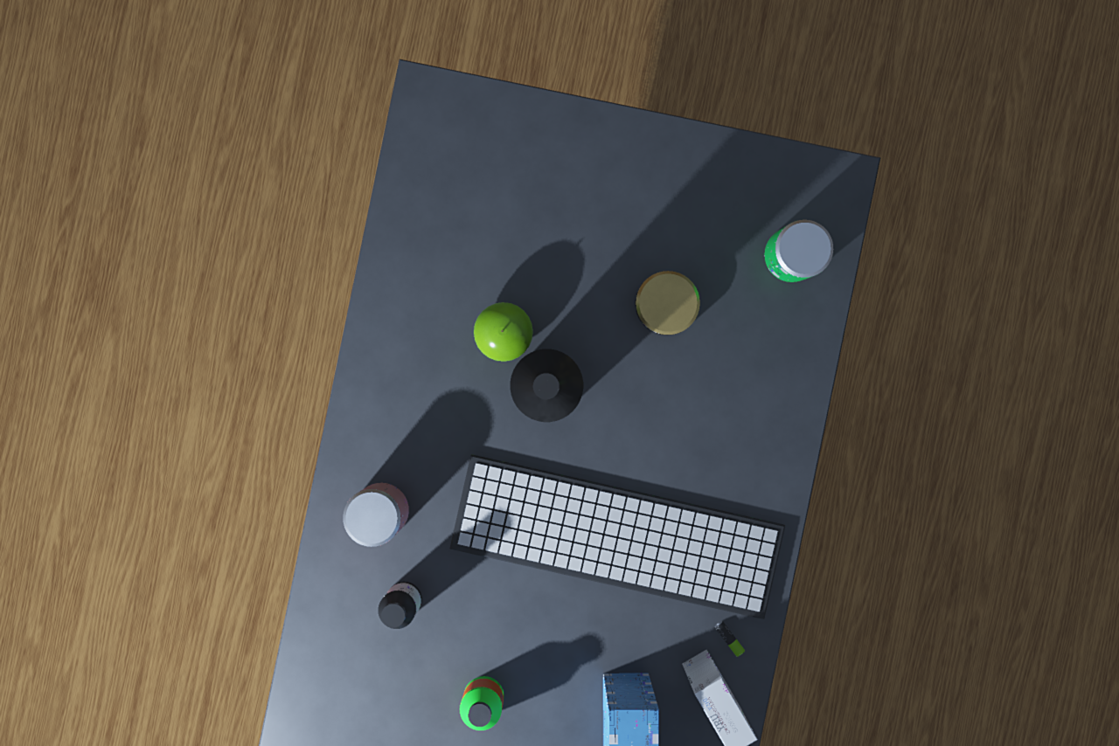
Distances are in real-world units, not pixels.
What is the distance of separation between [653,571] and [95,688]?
1382 mm

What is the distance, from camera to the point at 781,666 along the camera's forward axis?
2.850m

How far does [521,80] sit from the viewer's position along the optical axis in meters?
2.846

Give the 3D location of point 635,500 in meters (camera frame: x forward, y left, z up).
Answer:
(1.982, -0.101, -0.171)

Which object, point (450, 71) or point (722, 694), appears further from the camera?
point (450, 71)

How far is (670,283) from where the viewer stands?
77.27 inches

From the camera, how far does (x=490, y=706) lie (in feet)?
6.252

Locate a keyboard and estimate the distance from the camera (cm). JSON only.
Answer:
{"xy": [617, 536], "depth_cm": 198.5}

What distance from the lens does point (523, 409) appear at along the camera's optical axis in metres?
1.758

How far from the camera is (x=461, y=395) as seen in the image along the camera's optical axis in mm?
1998

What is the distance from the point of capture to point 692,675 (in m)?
1.905

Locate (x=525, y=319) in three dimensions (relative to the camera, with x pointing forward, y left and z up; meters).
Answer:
(1.943, 0.044, 0.071)

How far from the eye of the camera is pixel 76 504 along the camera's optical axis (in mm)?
2849

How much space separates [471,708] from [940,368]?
135.2 centimetres

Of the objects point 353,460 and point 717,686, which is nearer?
point 717,686

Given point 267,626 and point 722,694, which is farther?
point 267,626

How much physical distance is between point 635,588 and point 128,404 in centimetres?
129.3

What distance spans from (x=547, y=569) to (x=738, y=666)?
0.954 ft
